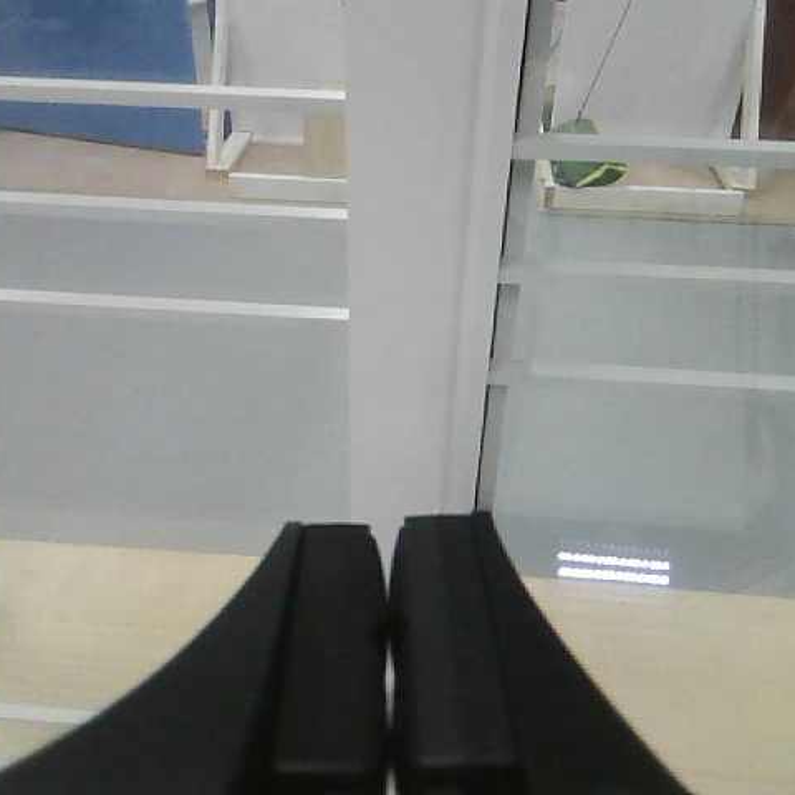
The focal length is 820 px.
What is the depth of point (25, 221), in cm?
46.0
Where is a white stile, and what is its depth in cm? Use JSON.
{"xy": [413, 249], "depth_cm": 40.5}
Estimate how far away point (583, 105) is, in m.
0.379
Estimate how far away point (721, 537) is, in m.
0.540
